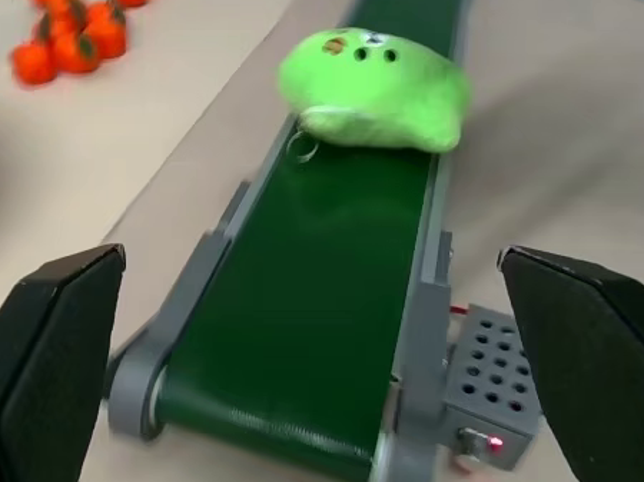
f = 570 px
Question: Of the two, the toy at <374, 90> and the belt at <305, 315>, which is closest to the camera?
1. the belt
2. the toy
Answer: 1.

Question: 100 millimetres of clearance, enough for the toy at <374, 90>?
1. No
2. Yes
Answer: 2.

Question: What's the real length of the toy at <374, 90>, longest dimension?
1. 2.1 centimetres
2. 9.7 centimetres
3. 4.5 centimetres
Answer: 2.

